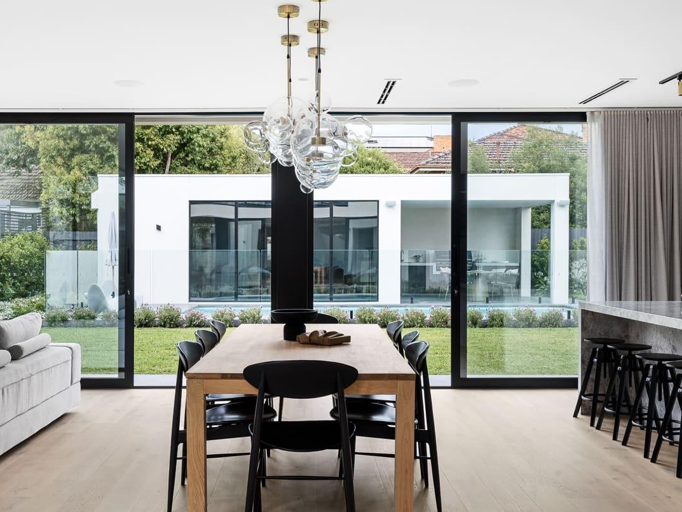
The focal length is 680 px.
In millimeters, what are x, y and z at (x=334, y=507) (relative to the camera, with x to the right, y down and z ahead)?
(-33, 1258, 3383)

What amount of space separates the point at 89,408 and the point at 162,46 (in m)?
3.02

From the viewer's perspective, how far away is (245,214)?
21.9 ft

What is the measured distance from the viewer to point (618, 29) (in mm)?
4158

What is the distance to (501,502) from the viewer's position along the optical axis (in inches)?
136

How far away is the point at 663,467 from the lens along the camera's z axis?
13.6 feet

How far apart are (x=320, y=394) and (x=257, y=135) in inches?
82.9

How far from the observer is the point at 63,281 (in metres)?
6.29

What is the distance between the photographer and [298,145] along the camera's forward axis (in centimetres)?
385

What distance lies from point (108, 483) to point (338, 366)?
168 centimetres

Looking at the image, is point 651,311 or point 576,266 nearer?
point 651,311

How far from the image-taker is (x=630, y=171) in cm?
623

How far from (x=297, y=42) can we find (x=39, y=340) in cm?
276

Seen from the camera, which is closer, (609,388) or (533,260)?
(609,388)

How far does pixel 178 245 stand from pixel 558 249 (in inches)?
146

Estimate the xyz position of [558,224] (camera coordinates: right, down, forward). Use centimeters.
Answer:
(205, -29, 651)

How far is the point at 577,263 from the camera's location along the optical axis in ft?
21.3

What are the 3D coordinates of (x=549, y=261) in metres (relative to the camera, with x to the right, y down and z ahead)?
(1.96, 0.06, 6.49)

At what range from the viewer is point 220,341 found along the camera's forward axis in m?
4.20

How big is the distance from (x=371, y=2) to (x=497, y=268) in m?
3.44

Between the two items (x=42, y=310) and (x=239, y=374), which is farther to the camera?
(x=42, y=310)

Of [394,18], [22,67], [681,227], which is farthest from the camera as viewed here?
[681,227]

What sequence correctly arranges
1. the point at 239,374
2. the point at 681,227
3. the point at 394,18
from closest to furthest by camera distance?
the point at 239,374
the point at 394,18
the point at 681,227
